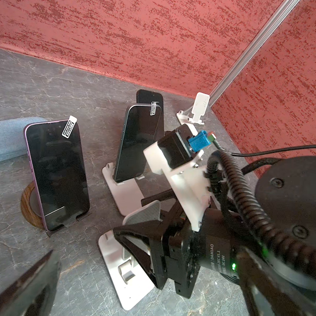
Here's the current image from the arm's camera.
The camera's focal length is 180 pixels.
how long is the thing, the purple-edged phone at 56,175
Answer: ~144 millimeters.
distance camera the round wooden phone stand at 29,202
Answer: ~285 millimeters.
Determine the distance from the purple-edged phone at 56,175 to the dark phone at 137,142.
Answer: ~140 millimeters.
